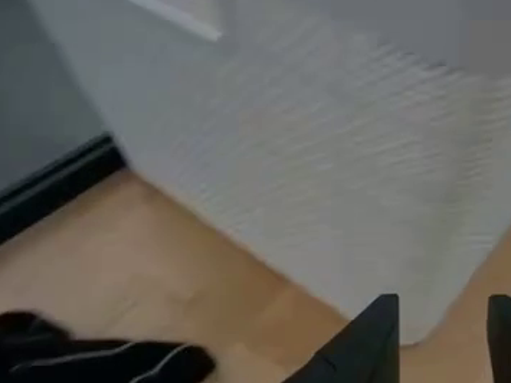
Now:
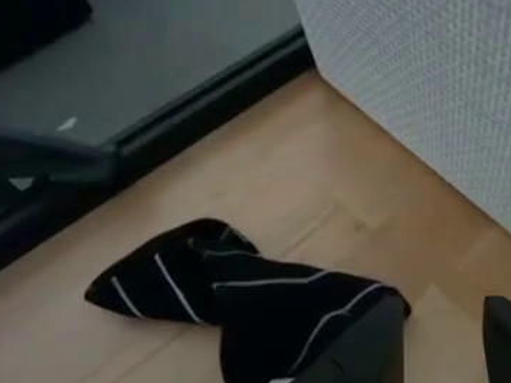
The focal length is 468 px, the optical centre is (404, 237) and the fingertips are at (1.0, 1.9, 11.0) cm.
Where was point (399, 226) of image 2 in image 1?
[210, 295]
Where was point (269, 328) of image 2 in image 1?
out of view
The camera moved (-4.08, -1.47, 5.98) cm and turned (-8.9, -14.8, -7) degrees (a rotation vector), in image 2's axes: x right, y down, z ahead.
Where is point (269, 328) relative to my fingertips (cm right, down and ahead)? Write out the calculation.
Same point in image 1: out of view, so can't triangulate
Depth by eye ≈ 20.4 cm
Right of the camera = (x - centre x) · depth / focal length = (269 - 404) · 20.4 / 468 = -5.9 cm
Down from the camera = (y - centre y) · depth / focal length = (328 - 237) · 20.4 / 468 = 4.0 cm
From the fingertips = (right, down, depth) - fingertips = (-5.9, 4.0, 20.4) - (1.0, 1.9, 11.0) = (-6.9, 2.1, 9.4) cm
If I closed now, would that point be between the fingertips? no
